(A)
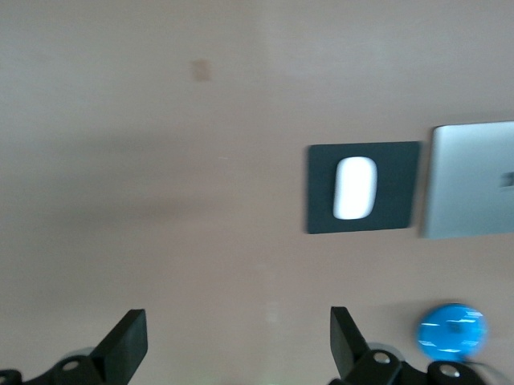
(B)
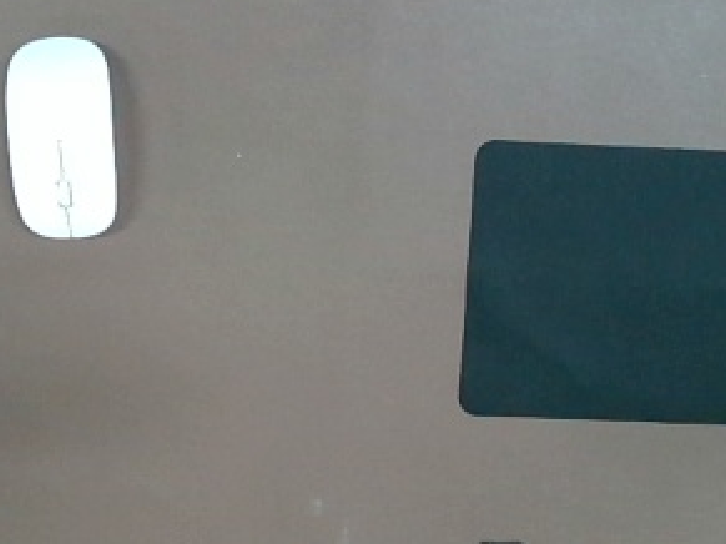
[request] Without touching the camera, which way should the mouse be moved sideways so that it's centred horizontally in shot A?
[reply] left
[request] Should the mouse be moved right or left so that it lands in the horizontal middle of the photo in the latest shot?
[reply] right
